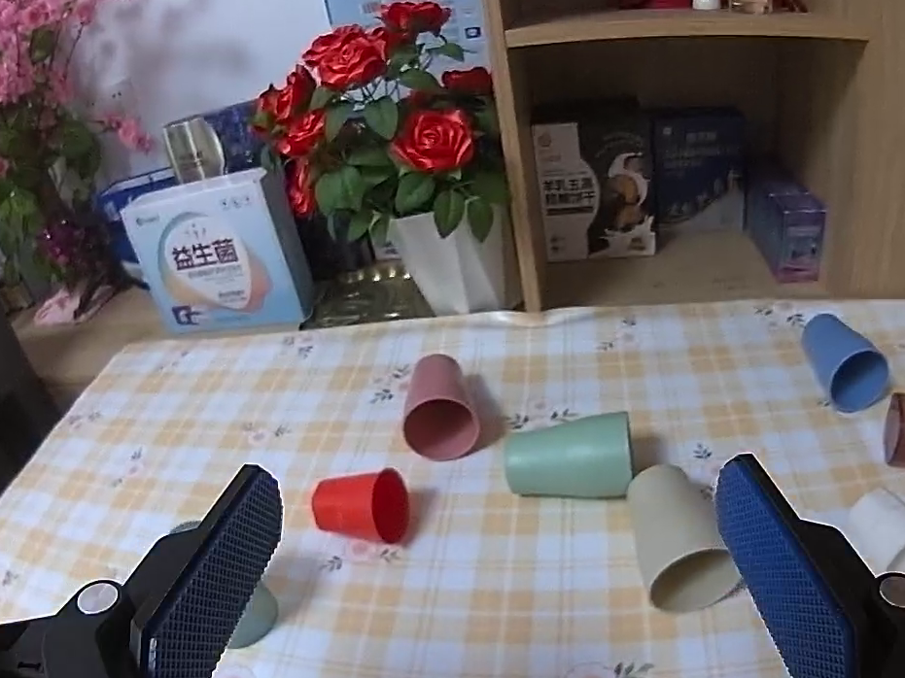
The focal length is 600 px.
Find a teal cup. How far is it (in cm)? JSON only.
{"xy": [580, 457], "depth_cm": 47.1}
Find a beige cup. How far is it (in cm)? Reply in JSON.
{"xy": [667, 540], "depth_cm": 37.8}
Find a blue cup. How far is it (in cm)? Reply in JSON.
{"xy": [851, 368], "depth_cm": 54.3}
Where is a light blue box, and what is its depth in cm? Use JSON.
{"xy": [219, 246], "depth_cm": 83.5}
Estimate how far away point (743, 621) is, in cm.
36.8
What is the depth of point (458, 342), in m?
0.727
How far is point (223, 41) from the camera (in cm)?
94.5
